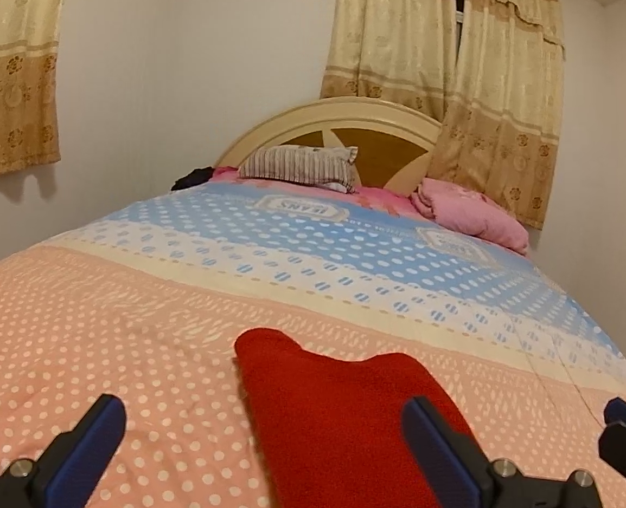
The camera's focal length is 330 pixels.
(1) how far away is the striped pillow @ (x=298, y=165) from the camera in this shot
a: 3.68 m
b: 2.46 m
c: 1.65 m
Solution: c: 1.65 m
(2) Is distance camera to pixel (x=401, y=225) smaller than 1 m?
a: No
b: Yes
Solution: a: No
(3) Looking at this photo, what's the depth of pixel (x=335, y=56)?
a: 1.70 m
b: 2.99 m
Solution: a: 1.70 m
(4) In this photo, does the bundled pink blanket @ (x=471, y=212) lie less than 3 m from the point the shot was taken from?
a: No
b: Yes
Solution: b: Yes
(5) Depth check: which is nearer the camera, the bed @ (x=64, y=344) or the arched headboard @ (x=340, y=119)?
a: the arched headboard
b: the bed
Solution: b: the bed
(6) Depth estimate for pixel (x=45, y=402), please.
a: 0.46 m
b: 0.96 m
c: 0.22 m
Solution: c: 0.22 m
